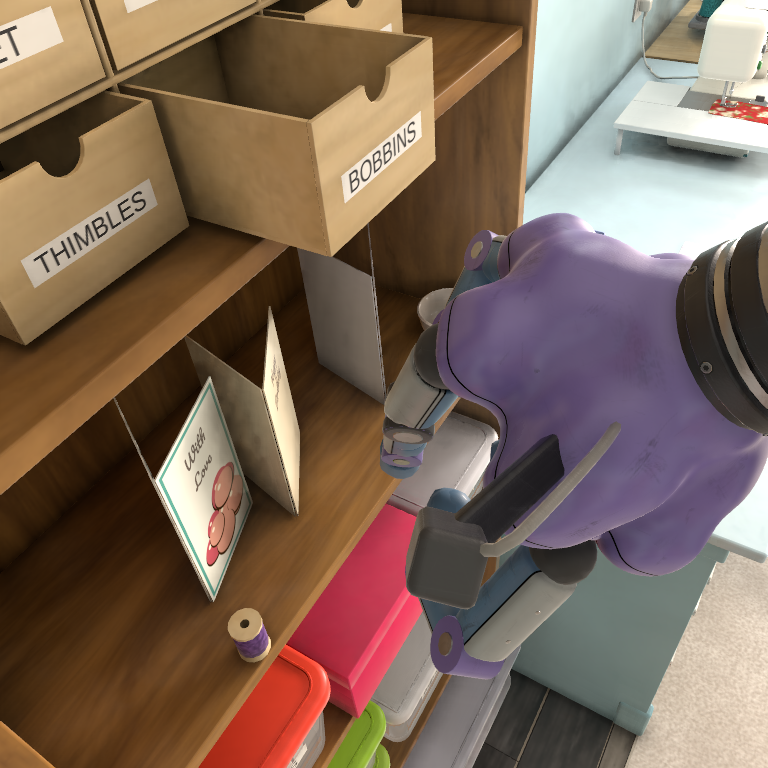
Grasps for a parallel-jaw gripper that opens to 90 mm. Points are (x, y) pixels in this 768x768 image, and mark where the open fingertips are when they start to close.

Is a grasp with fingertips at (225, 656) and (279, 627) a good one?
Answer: Yes

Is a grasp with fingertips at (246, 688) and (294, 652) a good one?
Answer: No

